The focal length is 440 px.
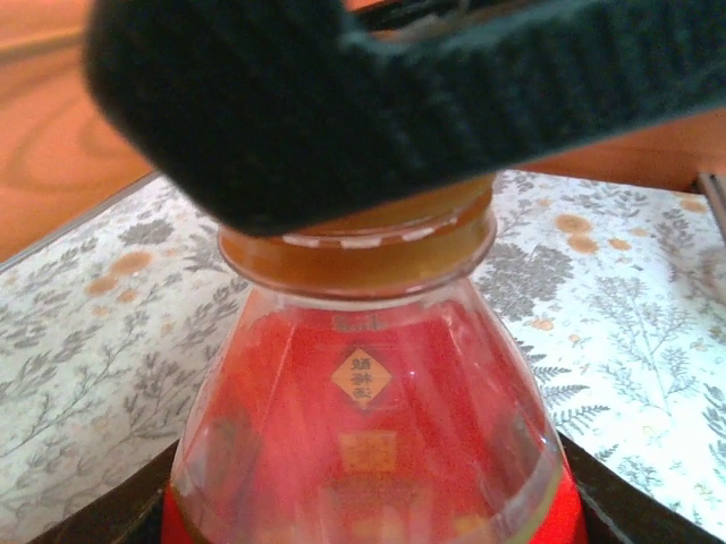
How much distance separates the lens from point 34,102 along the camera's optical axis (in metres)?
0.507

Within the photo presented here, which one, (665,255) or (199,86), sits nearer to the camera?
(199,86)

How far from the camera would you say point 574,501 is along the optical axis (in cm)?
6.1

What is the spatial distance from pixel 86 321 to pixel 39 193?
0.786 ft

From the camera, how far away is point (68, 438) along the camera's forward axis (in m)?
0.305

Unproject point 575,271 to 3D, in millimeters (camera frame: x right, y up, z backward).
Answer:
(207, 0, -431)

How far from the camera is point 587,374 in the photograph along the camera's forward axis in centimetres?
33.3

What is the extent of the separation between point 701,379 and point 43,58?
72.5 cm

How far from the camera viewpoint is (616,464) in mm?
278

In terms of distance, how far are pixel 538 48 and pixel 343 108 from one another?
16 millimetres

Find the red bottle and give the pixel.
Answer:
[369, 453]

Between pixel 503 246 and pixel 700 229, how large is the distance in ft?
0.743

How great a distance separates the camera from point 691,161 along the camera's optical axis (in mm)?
576

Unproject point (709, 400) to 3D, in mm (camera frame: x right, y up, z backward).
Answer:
(246, -92, -312)

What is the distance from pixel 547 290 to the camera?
1.349 feet

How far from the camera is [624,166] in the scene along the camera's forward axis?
605 millimetres

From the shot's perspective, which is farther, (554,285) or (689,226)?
(689,226)

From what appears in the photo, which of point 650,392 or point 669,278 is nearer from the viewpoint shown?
point 650,392
